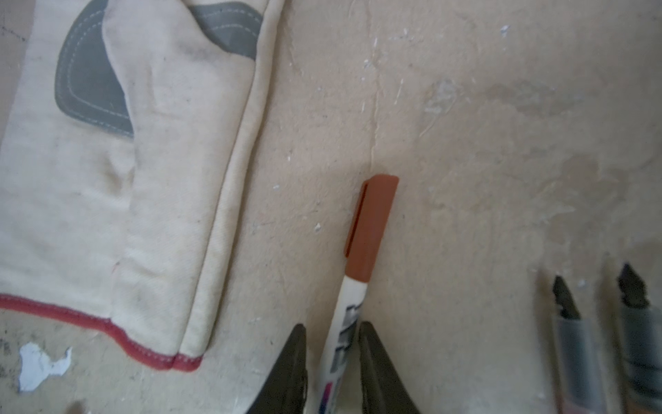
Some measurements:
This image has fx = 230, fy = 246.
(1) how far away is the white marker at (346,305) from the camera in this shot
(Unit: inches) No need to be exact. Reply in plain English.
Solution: That's 4 inches.
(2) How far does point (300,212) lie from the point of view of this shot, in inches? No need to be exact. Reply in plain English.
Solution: Close to 4 inches.
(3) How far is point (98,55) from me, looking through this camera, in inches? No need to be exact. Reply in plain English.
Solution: It's about 5 inches away.
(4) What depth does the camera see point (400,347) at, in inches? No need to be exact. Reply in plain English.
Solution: Around 4 inches.
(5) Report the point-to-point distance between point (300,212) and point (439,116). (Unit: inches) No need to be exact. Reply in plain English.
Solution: About 3 inches.
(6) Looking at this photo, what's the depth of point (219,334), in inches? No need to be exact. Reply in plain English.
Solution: Close to 4 inches.
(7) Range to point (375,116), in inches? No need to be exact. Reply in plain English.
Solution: Somewhere near 4 inches.
